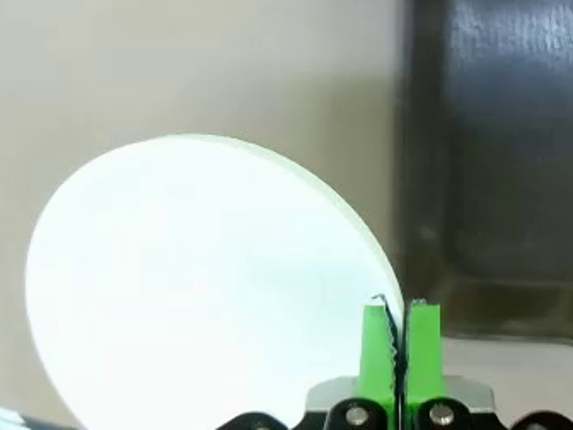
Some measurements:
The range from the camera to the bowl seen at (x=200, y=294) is 191 millimetres.
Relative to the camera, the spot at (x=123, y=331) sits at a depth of 199 millimetres.
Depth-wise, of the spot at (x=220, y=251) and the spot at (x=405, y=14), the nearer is the spot at (x=220, y=251).
